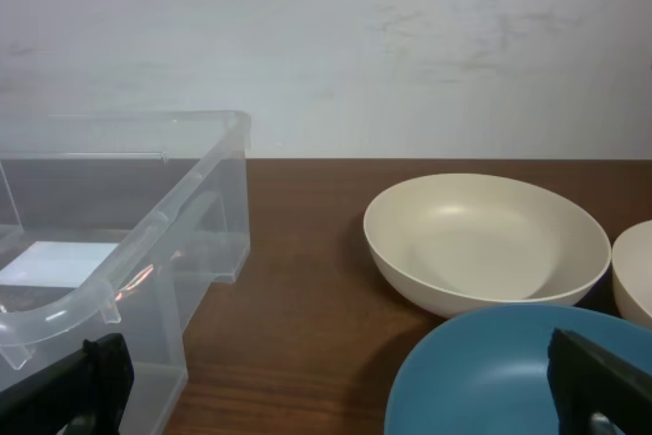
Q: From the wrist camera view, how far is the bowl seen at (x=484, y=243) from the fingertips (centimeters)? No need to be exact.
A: Roughly 35 centimeters.
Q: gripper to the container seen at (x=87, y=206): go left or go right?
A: Confirmed: left.
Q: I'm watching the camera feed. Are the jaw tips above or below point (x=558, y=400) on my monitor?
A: In the photo, the jaw tips are above point (x=558, y=400).
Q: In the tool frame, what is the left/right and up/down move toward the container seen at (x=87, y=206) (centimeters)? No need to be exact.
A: Move 26 centimeters left and 12 centimeters down.
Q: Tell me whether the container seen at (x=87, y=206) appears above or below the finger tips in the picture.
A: In the picture, the container seen at (x=87, y=206) is above the finger tips.
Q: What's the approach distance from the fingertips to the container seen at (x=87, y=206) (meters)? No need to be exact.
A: Looks like 0.33 meters.
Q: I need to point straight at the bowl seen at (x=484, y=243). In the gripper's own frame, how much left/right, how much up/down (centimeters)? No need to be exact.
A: It's 15 centimeters right and 13 centimeters down.
